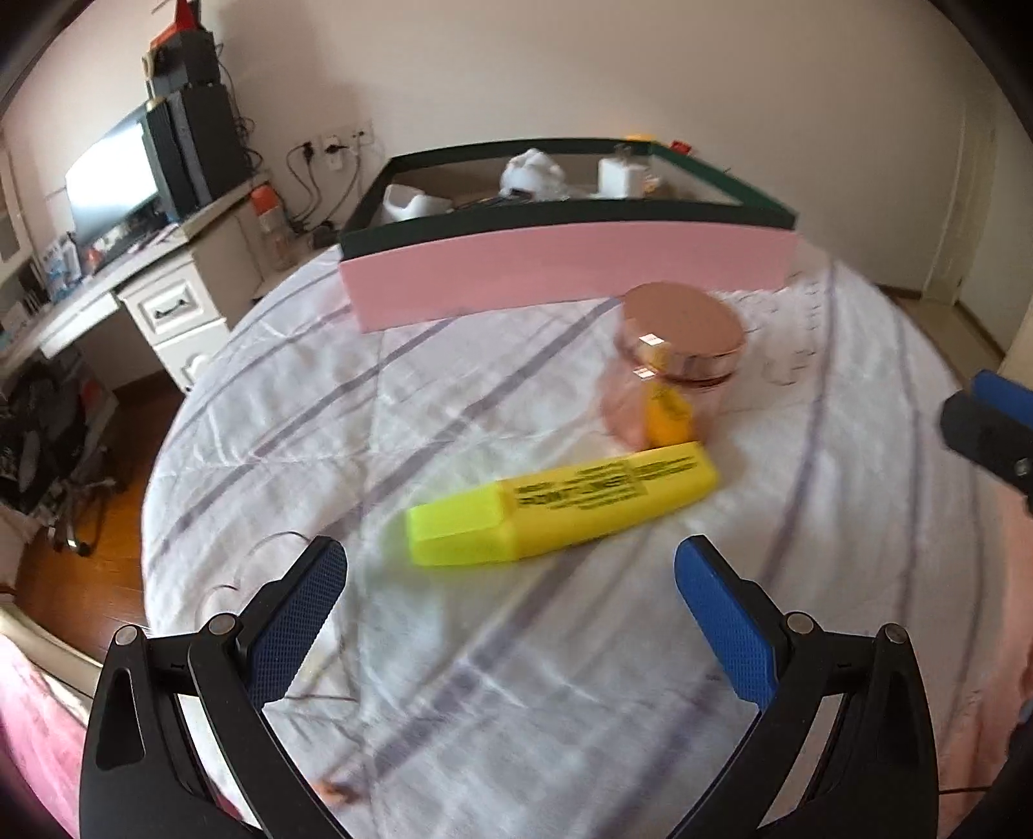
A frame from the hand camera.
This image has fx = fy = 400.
Question: Let's figure out how wide the yellow highlighter is. (in centimeters) Digits only.
Answer: 2.4

Question: Which one is more distant from the lens: the striped bedspread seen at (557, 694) or the yellow highlighter?
Answer: yellow highlighter

Question: In this picture, how far from the camera is the rose-gold jar in centimeters? Digits only.
Answer: 11.5

